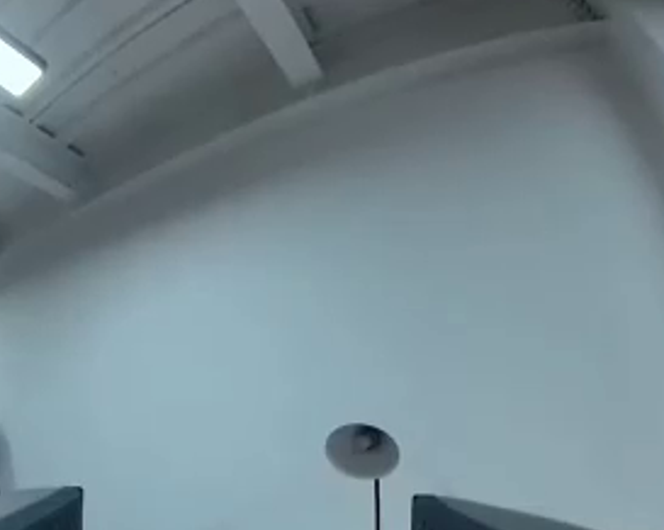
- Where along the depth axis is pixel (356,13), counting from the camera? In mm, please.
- 1615 mm
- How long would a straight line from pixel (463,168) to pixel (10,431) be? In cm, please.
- 307.7 cm
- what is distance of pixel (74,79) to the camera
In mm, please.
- 1681 mm
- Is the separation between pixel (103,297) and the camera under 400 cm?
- yes
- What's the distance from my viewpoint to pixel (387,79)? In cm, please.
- 154.5 cm
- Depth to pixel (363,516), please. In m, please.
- 1.005 m
